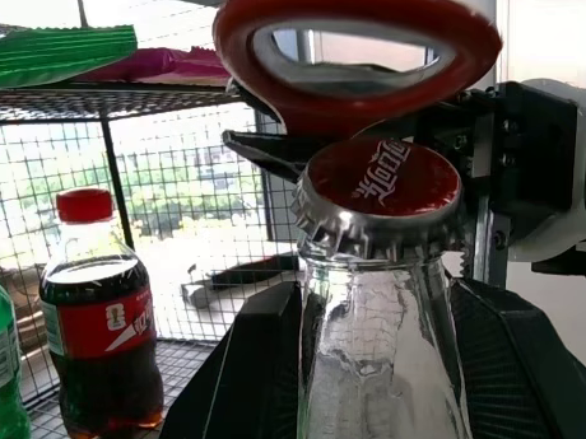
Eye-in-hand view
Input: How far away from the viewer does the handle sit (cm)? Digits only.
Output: 6.2
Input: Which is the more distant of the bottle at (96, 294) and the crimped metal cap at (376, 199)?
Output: bottle
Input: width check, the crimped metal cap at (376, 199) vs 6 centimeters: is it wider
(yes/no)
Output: No.
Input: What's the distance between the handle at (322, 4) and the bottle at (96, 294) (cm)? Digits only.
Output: 26.2
